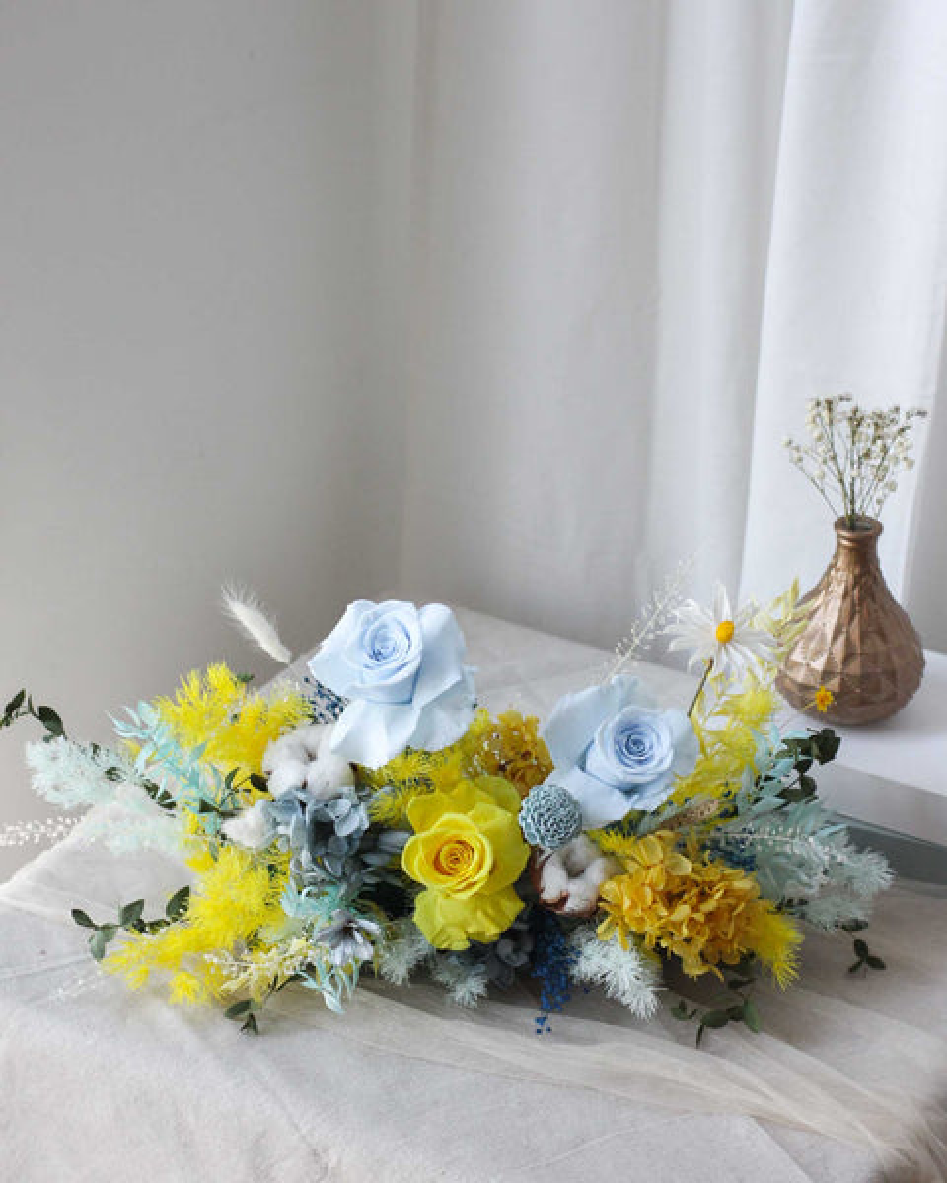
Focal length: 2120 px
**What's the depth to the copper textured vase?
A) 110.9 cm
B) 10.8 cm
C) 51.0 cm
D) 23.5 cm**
A

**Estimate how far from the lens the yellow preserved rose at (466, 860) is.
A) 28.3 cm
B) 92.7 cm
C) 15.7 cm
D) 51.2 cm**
B

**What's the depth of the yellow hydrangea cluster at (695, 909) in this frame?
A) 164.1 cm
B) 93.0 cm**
B

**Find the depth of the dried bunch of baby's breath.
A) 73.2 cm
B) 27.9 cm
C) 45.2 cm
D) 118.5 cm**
D

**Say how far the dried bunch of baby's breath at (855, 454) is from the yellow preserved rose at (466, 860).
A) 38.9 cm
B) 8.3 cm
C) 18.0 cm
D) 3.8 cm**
A

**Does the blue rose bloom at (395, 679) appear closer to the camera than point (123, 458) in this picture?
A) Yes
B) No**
A

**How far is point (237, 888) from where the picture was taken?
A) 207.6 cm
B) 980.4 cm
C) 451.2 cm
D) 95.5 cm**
D

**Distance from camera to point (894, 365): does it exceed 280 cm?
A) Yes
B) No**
B

